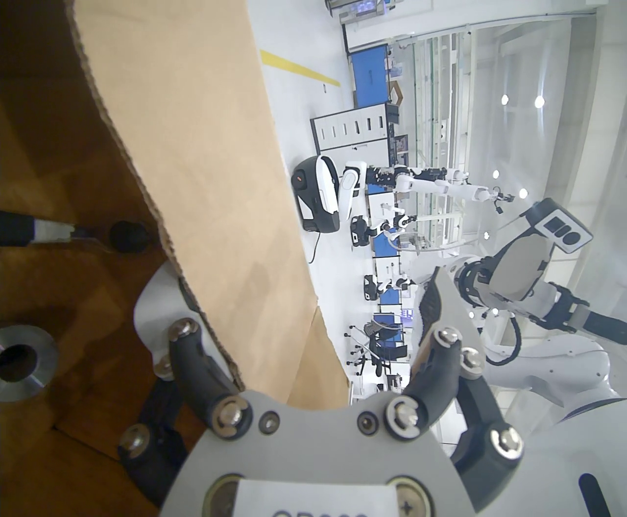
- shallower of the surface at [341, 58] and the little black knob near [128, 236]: little black knob near [128, 236]
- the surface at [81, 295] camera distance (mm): 166
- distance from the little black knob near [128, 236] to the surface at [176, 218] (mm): 142
